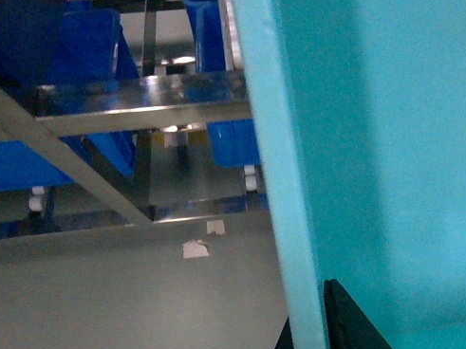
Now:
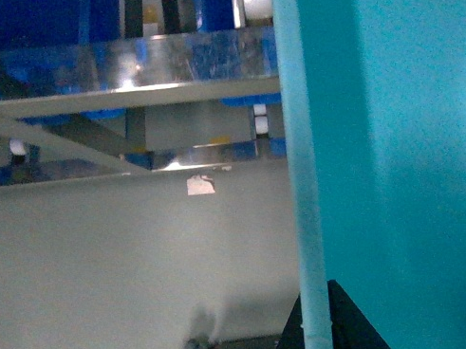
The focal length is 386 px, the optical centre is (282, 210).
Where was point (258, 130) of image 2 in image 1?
[248, 187]
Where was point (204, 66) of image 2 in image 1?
[200, 94]
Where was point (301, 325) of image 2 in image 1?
on the gripper
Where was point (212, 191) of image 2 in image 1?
[206, 254]
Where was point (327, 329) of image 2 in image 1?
on the gripper
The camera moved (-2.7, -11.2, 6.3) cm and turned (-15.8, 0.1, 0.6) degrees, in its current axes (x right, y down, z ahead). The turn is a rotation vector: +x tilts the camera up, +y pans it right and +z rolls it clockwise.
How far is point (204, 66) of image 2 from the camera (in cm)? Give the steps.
Same point in image 1: (200, 94)
Lens distortion: small
With the camera's turn undone = (200, 94) rotated by (15.8, -0.1, -0.6) degrees = (186, -35)
Shift in y = -35 - 66 = -101 px
Pixels from centre = -35 - 210 = -245 px
Depth = (focal length × move down - pixels from centre × move ahead) / shift = (386 × (-11.2) - (-245) × 6.3) / (-101) = (-4323.2 - (-1543.5)) / (-101) = -2779.7 / (-101) = 27.5 cm
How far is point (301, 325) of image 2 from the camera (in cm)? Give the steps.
Same point in image 1: it moves with the camera, so can't triangulate
Estimated depth ≈ 7.6 cm
